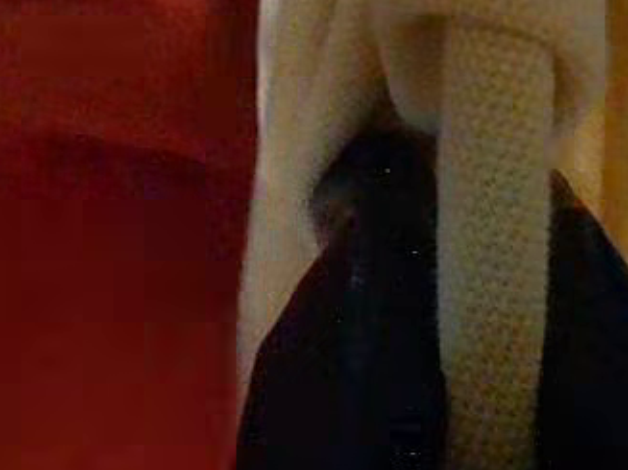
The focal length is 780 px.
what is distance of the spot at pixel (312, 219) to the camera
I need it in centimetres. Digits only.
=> 9.1
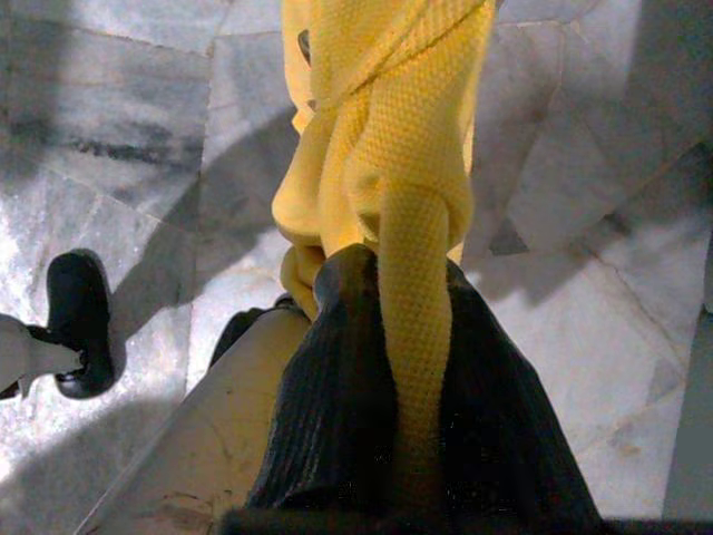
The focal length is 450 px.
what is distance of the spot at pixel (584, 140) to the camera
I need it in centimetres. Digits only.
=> 62.5
